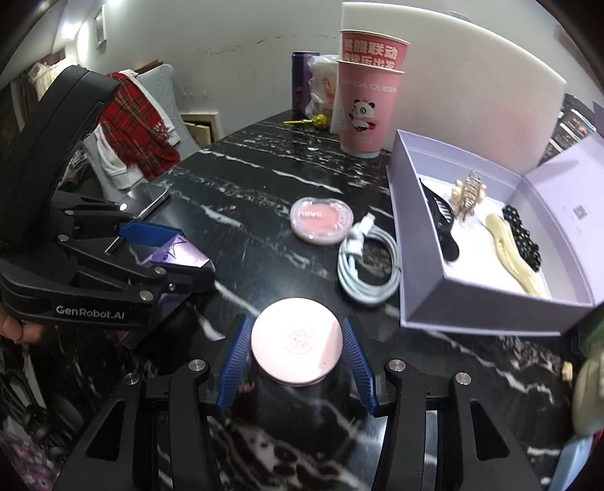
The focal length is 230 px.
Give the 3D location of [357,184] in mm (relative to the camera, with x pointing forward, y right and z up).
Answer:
(252, 69, 85)

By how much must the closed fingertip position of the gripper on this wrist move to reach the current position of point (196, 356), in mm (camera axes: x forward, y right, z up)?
(1, -66, -27)

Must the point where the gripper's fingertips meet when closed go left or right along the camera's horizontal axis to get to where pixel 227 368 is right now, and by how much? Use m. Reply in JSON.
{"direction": "left", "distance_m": 0.026}

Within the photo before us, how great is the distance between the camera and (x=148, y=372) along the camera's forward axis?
119 mm

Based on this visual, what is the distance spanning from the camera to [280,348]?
4.38 inches

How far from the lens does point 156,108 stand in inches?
24.04

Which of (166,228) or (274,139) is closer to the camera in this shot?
(166,228)

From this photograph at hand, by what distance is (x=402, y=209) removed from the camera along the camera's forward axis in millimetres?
196

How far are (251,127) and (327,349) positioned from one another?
409mm

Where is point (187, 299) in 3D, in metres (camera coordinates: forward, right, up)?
(0.157, -0.082, -0.031)

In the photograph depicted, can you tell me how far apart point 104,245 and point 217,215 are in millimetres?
134

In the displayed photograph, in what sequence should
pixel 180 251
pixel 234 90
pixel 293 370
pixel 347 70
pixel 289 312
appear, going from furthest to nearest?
1. pixel 234 90
2. pixel 347 70
3. pixel 180 251
4. pixel 289 312
5. pixel 293 370

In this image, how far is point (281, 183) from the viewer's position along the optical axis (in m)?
0.249

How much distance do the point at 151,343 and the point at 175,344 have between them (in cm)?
2.1

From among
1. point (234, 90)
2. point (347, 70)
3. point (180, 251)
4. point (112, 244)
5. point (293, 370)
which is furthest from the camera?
point (234, 90)

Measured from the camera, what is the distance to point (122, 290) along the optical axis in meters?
0.082

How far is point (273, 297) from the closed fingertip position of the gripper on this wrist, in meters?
0.037

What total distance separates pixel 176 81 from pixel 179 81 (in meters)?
0.025

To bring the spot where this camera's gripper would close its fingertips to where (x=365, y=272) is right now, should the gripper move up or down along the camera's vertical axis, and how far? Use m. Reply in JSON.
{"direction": "up", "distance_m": 0.025}

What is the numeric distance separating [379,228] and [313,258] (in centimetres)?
6.5

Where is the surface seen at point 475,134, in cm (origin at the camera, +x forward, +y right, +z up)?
(21.7, 24.7, 17.1)

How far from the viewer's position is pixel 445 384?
2.52 inches

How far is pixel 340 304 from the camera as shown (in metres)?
0.157

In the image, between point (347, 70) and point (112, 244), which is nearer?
point (112, 244)

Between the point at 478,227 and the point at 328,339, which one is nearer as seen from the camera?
the point at 328,339

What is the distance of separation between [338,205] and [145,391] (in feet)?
0.654

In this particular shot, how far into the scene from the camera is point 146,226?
0.153 meters
